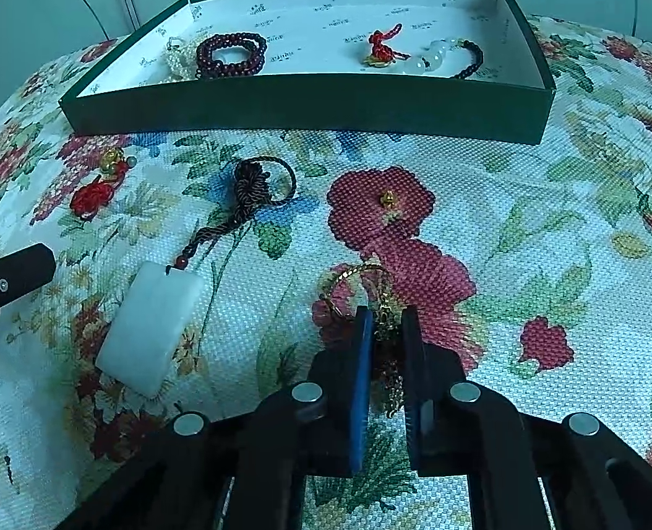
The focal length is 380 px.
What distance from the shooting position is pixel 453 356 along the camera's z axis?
3.71 inches

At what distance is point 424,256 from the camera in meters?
0.146

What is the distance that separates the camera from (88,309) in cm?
15.7

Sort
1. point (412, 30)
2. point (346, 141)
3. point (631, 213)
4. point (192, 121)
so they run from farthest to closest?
point (412, 30) → point (192, 121) → point (346, 141) → point (631, 213)

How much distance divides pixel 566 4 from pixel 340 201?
0.374 m

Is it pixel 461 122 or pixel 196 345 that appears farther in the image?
pixel 461 122

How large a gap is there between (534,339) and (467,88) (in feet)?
0.378

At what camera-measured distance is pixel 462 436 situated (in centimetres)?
7.1

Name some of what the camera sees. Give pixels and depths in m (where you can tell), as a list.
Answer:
- small gold bead [387, 198]: 0.162 m
- thin gold chain [383, 302]
- floral cloth [634, 259]: 0.127 m
- white-and-black bracelet [449, 59]
- green box [300, 112]: 0.191 m
- red knot charm [380, 49]: 0.221 m

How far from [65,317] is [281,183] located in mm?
131

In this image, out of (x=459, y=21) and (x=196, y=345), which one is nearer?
(x=196, y=345)

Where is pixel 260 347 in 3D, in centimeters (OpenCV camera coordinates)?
(-2.4, 3.0, 13.6)

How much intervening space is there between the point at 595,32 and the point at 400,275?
0.342 m

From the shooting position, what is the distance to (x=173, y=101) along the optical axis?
0.200 m

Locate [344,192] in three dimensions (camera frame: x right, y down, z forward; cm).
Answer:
(0.8, -3.3, 17.1)

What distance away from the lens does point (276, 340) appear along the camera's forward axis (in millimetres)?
137

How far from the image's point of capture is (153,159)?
21.2 cm

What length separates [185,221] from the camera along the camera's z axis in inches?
6.97
